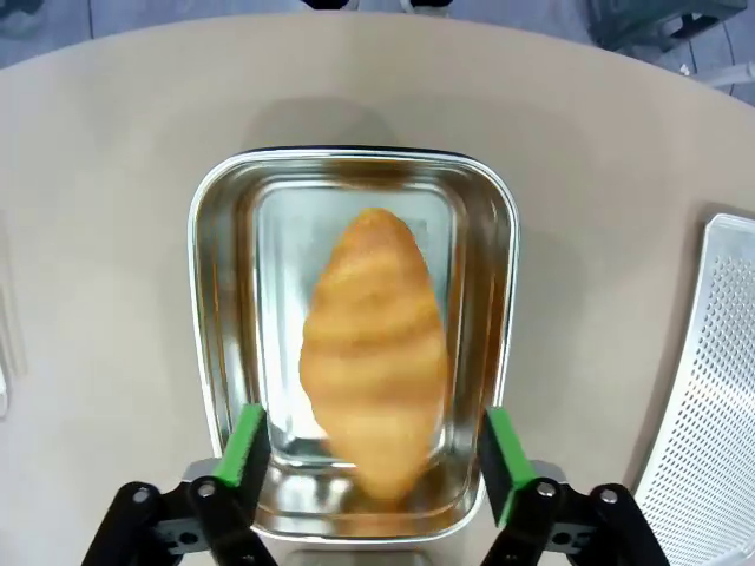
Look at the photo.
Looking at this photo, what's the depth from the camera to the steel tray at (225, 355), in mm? 187 millimetres
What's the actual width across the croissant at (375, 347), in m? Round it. 0.07 metres
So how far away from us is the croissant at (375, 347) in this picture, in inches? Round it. 7 inches
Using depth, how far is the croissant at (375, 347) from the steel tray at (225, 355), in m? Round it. 0.07 metres
